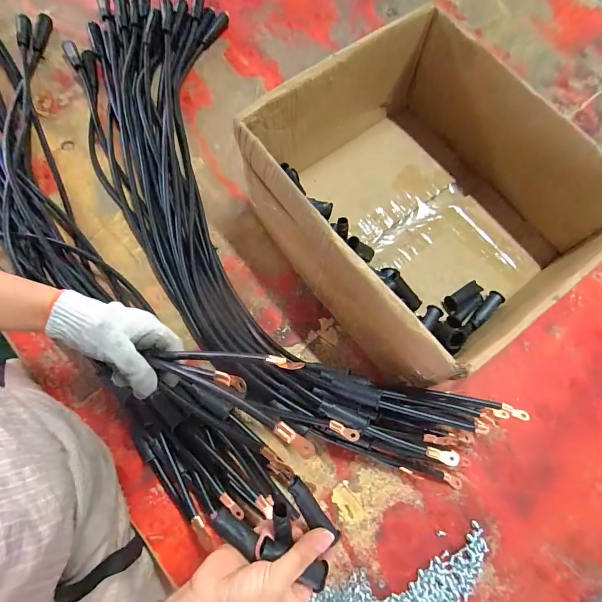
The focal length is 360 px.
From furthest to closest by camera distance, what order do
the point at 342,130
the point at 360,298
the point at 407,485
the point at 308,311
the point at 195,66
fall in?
the point at 195,66 > the point at 342,130 > the point at 308,311 > the point at 407,485 > the point at 360,298

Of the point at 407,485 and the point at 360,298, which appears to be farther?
the point at 407,485

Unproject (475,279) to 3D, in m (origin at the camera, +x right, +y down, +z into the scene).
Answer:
(0.265, -0.030, 0.546)

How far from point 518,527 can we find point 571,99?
2.456 ft

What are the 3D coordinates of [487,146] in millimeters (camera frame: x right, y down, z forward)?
(306, -250, 611)

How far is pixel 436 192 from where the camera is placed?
605 mm

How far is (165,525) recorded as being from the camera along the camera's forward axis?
1.497 feet

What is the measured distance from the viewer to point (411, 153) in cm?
63.6

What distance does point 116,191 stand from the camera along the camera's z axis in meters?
0.622

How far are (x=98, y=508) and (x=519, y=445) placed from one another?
21.08 inches

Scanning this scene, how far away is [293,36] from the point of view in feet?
2.438

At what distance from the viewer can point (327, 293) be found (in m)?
0.502

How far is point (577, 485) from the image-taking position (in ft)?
1.541

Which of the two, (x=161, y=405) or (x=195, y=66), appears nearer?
(x=161, y=405)

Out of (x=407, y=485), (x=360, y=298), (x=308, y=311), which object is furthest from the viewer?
(x=308, y=311)

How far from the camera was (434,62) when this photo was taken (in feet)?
1.862

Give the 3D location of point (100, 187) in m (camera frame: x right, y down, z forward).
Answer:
(-0.330, -0.183, 0.620)

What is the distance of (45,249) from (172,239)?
6.99 inches

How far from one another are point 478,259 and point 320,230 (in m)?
0.295

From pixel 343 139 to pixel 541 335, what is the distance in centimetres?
44.7

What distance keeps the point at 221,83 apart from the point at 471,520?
2.656ft

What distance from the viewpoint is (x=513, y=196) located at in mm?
616

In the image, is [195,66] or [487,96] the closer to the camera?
[487,96]
